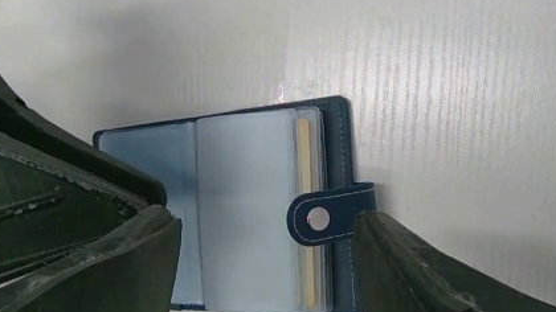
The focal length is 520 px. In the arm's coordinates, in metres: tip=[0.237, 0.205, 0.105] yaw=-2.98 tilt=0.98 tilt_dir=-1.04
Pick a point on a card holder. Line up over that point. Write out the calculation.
Card holder: at (254, 257)
Going straight down, the gripper lands at: (349, 206)
Offset right in the image ≈ -0.051 m
Offset up in the image ≈ -0.026 m
Image right, in the arm's axes = (cos(yaw), sin(yaw)) = (cos(-2.98), sin(-2.98)) = (-0.987, -0.161)
Image up, in the arm's axes = (-sin(yaw), cos(yaw)) = (0.161, -0.987)
Move = offset right × image right + offset up × image up = -0.051 × (-0.987, -0.161) + (-0.026) × (0.161, -0.987) = (0.046, 0.034) m
Target = tip + move = (0.237, 0.205) + (0.046, 0.034) = (0.283, 0.239) m
Distance to move = √(0.046² + 0.034²) = 0.057 m
Lined up before moving (within 0.02 m)? 0.057 ≥ 0.02, so no
